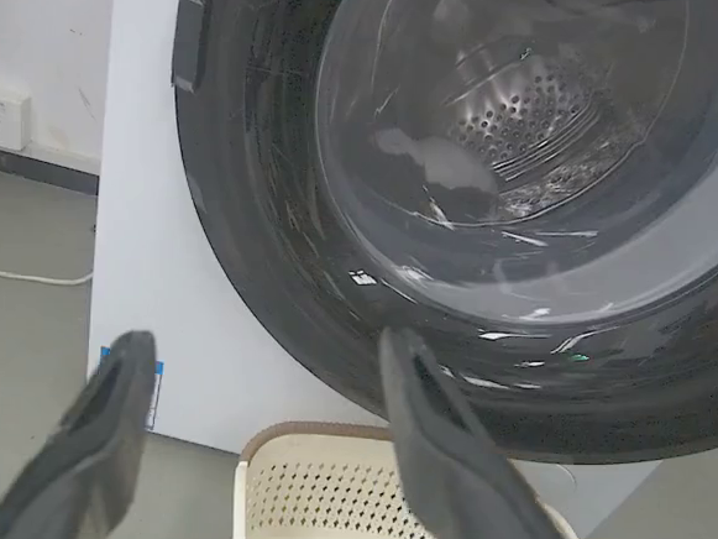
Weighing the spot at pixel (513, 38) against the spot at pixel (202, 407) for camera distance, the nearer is the spot at pixel (513, 38).
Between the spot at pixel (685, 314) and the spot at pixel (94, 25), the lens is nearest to the spot at pixel (685, 314).
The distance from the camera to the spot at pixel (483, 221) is 55 centimeters.
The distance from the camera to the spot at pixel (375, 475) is 63 centimeters.
